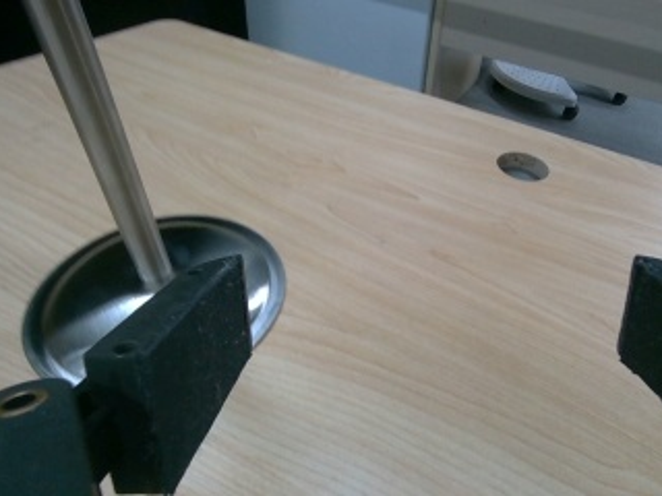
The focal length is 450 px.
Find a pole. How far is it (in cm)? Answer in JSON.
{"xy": [98, 125], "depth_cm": 19.9}
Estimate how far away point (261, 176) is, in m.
0.381
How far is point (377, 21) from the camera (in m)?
1.481
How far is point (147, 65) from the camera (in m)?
0.518
